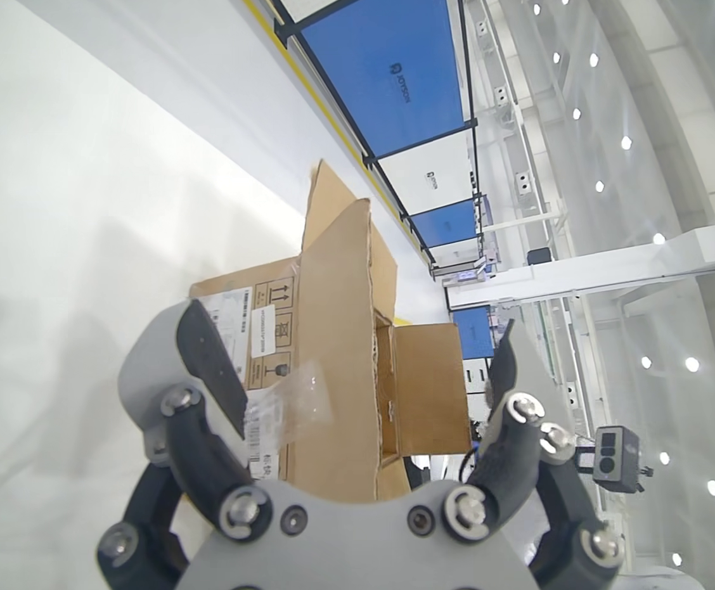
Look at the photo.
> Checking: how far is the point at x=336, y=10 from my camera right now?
Roughly 186.8 centimeters.
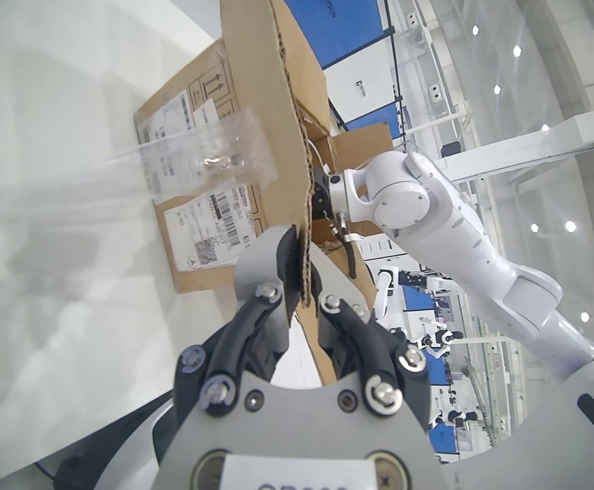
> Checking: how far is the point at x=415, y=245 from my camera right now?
Roughly 32.1 centimeters.
